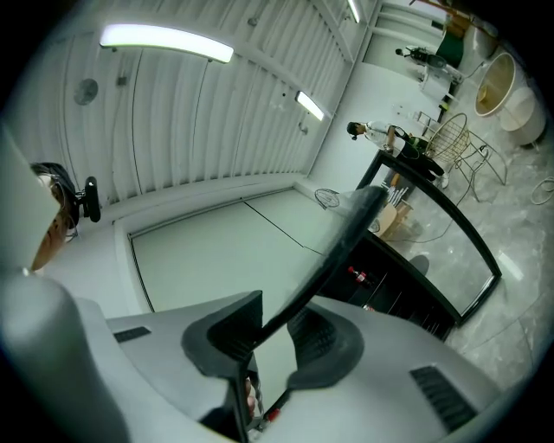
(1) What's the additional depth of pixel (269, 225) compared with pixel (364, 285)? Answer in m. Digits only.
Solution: 1.33
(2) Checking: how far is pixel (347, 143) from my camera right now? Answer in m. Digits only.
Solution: 2.91
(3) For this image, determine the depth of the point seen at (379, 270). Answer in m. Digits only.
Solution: 0.54
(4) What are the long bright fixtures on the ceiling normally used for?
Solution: Lighting up the room
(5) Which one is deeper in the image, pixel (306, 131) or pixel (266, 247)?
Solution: pixel (306, 131)
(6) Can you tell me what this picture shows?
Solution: A tilted fisheye view of a room with a ribbed white ceiling, a black gripper holding a dark, flat object in front, and people and round woven-looking items in the background.
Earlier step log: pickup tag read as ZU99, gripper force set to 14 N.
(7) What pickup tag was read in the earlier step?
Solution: The pickup tag was read as ZU99.
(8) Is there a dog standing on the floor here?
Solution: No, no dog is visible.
